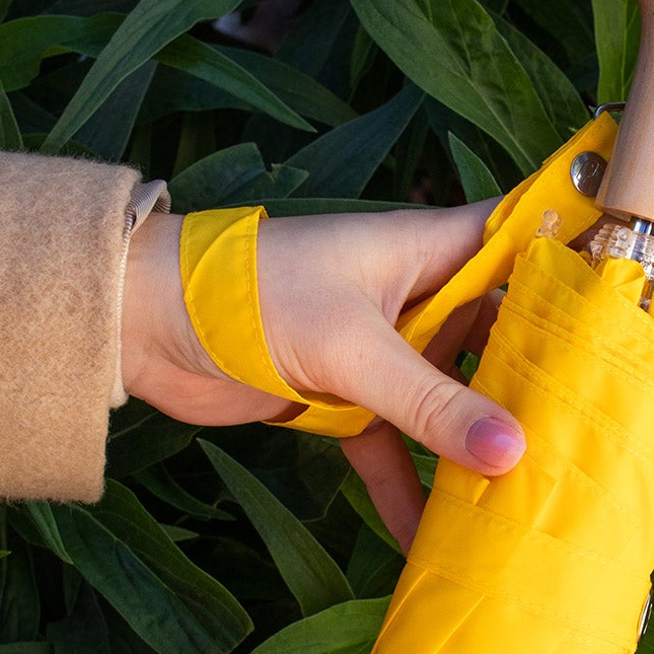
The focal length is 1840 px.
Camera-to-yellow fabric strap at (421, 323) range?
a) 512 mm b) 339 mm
a) 512 mm

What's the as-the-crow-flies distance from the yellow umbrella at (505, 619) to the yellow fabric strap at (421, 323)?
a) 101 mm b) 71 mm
a) 101 mm

